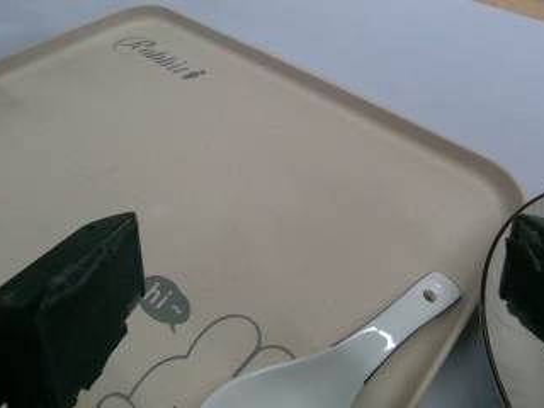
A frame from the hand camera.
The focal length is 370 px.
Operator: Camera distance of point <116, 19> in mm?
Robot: 355 millimetres.
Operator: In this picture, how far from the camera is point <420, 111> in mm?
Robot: 264 millimetres.
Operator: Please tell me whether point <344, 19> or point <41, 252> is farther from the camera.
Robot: Point <344, 19>.
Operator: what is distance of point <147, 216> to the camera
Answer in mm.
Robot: 214 millimetres.
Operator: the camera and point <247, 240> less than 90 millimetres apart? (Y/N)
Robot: N.
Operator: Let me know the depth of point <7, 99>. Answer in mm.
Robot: 293 millimetres.
